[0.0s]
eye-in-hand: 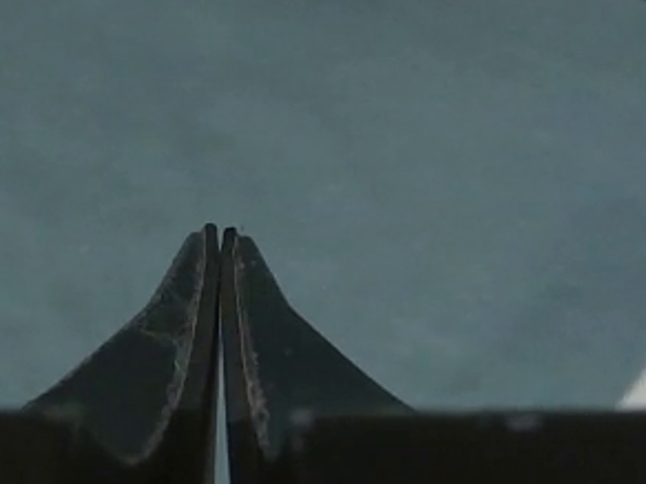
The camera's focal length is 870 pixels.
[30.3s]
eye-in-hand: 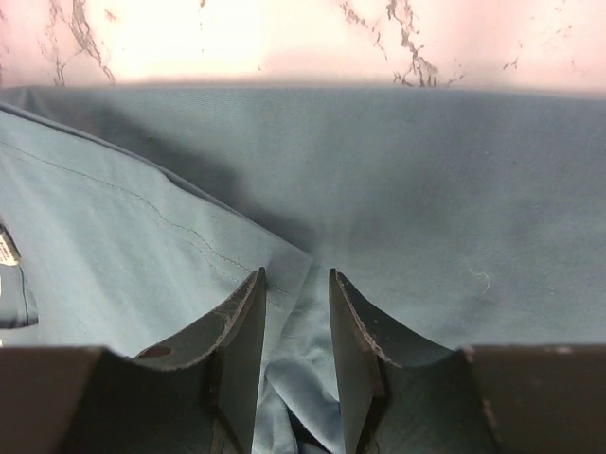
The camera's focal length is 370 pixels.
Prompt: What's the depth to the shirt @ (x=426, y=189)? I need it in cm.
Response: About 13.5 centimeters.

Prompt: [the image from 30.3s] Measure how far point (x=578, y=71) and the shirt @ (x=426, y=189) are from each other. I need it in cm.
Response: About 5.6 centimeters.

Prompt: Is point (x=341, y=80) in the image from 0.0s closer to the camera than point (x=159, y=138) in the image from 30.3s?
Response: No.

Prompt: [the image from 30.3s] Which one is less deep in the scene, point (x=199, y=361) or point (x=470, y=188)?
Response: Point (x=199, y=361).

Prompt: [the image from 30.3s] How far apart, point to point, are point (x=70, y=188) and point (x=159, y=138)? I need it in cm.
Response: About 6.1 centimeters.

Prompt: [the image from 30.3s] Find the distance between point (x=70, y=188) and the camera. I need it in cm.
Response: About 19.2 centimeters.

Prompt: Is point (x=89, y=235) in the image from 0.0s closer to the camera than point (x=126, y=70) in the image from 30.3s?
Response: No.

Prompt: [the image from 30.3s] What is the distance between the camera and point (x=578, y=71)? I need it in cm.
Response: About 11.2 centimeters.

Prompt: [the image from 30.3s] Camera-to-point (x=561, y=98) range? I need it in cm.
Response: About 11.3 centimeters.

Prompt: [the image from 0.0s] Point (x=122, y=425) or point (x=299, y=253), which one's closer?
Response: Point (x=122, y=425).

